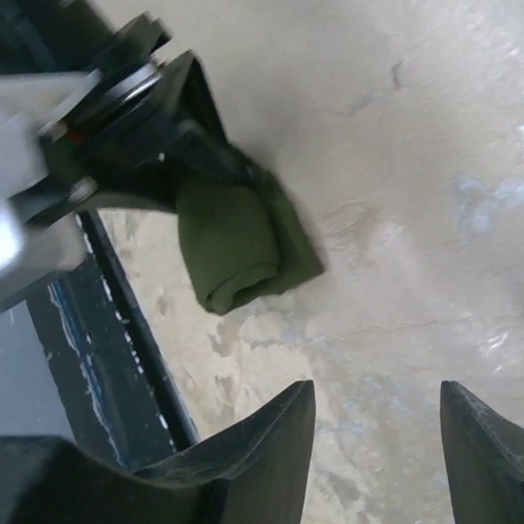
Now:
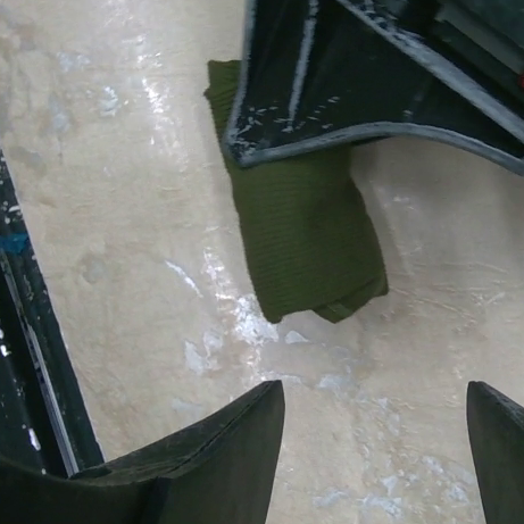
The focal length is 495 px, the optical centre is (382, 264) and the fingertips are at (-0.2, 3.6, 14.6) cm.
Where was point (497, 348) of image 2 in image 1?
[383, 266]
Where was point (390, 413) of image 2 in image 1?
[329, 348]
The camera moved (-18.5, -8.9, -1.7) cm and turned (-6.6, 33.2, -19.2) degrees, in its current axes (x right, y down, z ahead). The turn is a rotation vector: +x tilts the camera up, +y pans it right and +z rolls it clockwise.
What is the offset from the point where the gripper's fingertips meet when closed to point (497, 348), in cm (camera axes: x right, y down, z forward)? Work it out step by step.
In image 1: (383, 266)
Lens distortion: small
With the camera's turn undone = (383, 266) rotated by (6.6, -33.2, 19.2) degrees = (75, 148)
Shift in x = 75 - 497 = -422 px
Pixels from centre = 75 - 382 = -307 px
Depth = (focal length × move right - pixels from centre × move ahead) / shift = (495 × (-18.5) - (-307) × (-1.7)) / (-422) = (-9157.5 - 521.9) / (-422) = -9679.4 / (-422) = 22.9 cm
Right of the camera = (x - centre x) × depth / focal length = (497 - 382) × 22.9 / 495 = 5.3 cm
Down from the camera = (y - centre y) × depth / focal length = (348 - 264) × 22.9 / 495 = 3.9 cm
Offset = (right, down, depth) - fingertips = (5.3, 3.9, 22.9) - (-0.2, 3.6, 14.6) = (5.5, 0.3, 8.3) cm
If I closed now, would that point be between the fingertips? no
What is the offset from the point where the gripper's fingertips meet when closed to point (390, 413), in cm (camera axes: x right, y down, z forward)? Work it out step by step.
In image 1: (329, 348)
Lens distortion: small
With the camera's turn undone = (329, 348) rotated by (6.6, -33.2, 19.2) degrees = (-39, 219)
Shift in x = -39 - 390 = -429 px
Pixels from centre = -39 - 382 = -421 px
Depth = (focal length × move right - pixels from centre × move ahead) / shift = (495 × (-18.5) - (-421) × (-1.7)) / (-429) = (-9157.5 - 715.7) / (-429) = -9873.2 / (-429) = 23.0 cm
Right of the camera = (x - centre x) × depth / focal length = (390 - 382) × 23.0 / 495 = 0.4 cm
Down from the camera = (y - centre y) × depth / focal length = (413 - 264) × 23.0 / 495 = 6.9 cm
Offset = (right, down, depth) - fingertips = (0.4, 6.9, 23.0) - (-0.2, 3.6, 14.6) = (0.6, 3.3, 8.4) cm
If I closed now, would that point be between the fingertips? no
